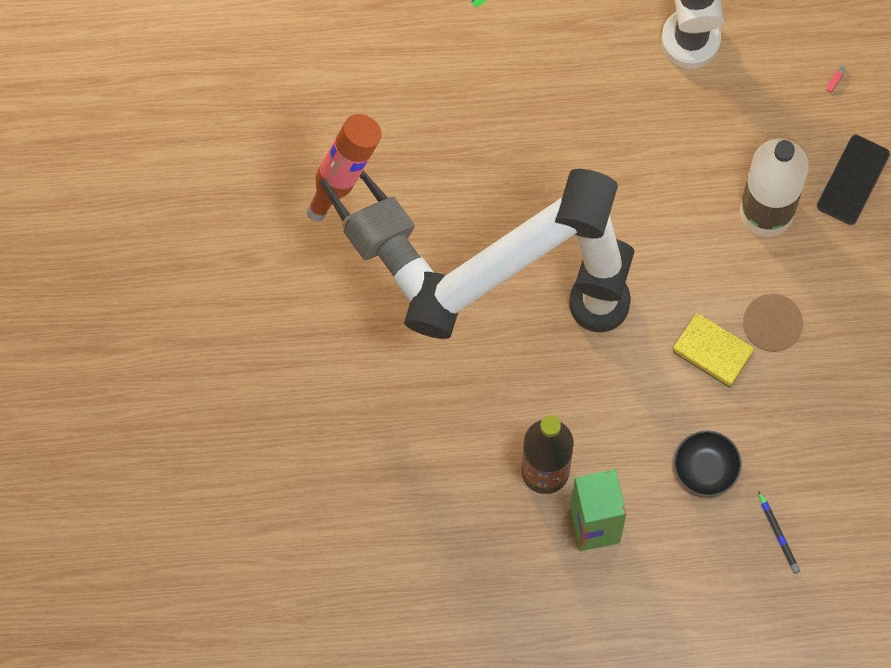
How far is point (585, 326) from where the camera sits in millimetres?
5468

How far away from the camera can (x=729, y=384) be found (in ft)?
17.86

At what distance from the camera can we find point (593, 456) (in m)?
5.43

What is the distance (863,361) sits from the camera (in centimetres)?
547.0

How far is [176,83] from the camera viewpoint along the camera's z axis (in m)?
5.60

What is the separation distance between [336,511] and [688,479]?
55.7 cm

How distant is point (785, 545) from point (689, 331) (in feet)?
1.23

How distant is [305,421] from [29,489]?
449mm

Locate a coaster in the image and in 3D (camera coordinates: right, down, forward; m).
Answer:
(772, 322), at (0.522, -0.019, 5.484)

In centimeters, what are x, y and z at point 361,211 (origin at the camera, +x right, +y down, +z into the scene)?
(-12.7, -18.5, 517.5)

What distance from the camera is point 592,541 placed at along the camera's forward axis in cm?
533.2

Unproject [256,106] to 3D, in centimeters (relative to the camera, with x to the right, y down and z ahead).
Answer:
(-30.7, -37.1, 558.8)

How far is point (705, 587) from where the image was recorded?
5373mm

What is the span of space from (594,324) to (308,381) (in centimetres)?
46.4

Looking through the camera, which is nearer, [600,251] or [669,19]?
[600,251]

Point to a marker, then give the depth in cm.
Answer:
[779,534], 538.4 cm

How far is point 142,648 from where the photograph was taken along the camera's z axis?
5349 millimetres

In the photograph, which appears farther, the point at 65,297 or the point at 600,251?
the point at 65,297
